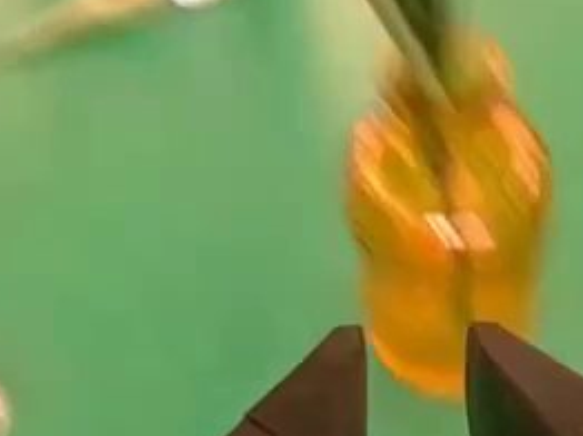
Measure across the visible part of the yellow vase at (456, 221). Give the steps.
Real size ≈ 5.5 cm
Opposite edges: (350, 221), (544, 221)
Apparent size = 544 - 350 = 194 px
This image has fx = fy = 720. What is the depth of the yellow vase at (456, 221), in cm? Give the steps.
Depth = focal length × real size / apparent size = 720 × 5.5 / 194 = 20.4 cm
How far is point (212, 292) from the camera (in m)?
0.306
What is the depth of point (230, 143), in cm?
35.9
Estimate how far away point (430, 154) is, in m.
0.194
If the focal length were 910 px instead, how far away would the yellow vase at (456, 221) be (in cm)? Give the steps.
Depth = focal length × real size / apparent size = 910 × 5.5 / 194 = 25.8 cm
